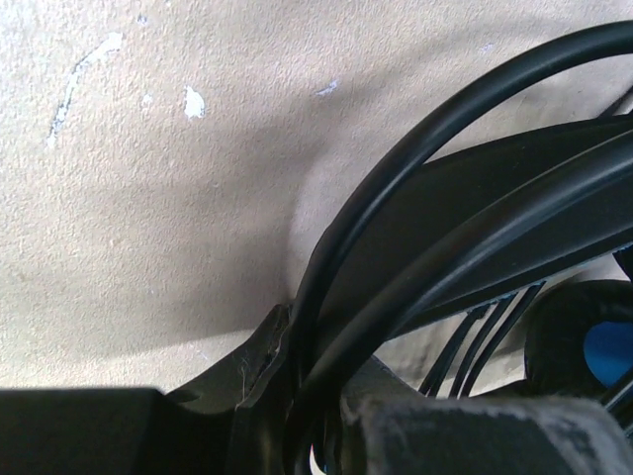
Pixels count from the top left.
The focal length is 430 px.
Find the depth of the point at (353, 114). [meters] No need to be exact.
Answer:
0.12 meters.
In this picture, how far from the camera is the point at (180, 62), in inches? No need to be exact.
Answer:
4 inches.
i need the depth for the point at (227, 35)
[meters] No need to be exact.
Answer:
0.10 meters.
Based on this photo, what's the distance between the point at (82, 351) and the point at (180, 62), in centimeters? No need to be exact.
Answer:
9 centimeters.
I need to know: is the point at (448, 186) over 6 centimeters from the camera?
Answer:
Yes.
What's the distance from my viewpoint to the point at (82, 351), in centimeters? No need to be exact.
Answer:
13 centimeters.
